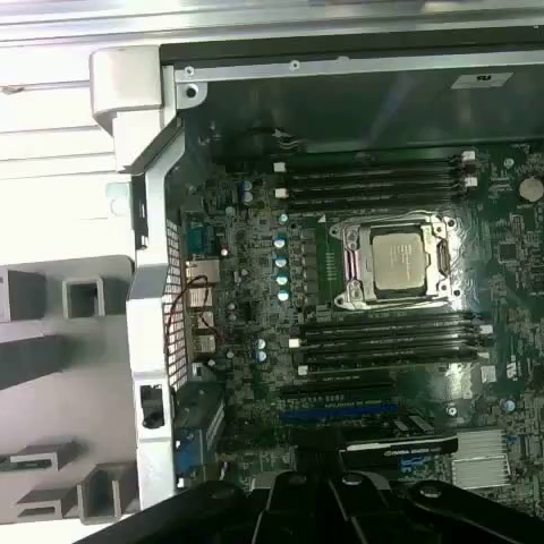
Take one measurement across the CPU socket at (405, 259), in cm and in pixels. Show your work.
Actual span ≈ 8.4 cm
Edges: (343, 264), (448, 257)
Apparent span = √((448 - 343)² + (264 - 257)²) = 105 px
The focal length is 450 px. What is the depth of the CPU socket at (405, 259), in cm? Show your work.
Distance = focal length × actual span / apparent span = 450 × 8.4 / 105 = 36.0 cm
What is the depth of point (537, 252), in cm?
36.2
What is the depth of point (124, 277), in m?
0.367
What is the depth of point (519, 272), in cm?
36.1
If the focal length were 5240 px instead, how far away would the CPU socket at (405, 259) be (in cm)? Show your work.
Distance = focal length × actual span / apparent span = 5240 × 8.4 / 105 = 419.2 cm
